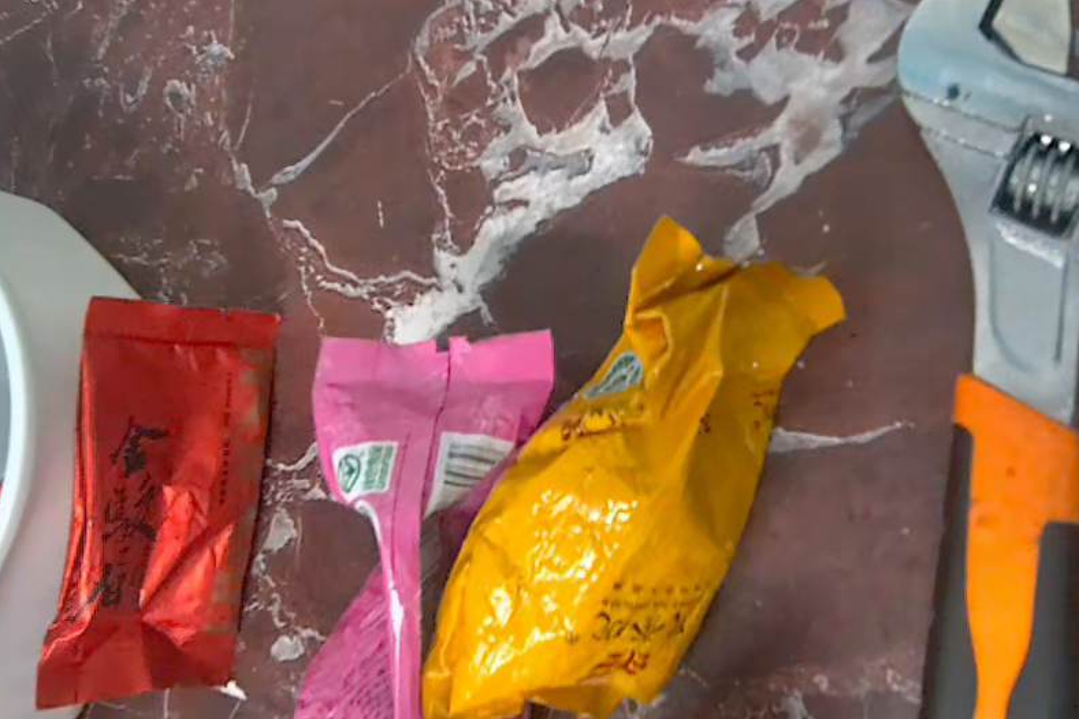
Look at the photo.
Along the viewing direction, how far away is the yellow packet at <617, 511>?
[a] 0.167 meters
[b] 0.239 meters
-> [a] 0.167 meters
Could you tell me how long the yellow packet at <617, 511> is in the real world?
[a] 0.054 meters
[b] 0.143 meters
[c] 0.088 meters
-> [c] 0.088 meters
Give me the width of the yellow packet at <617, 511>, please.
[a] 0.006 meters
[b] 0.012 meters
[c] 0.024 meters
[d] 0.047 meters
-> [d] 0.047 meters
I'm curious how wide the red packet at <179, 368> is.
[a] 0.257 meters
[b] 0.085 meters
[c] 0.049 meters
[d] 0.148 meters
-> [c] 0.049 meters
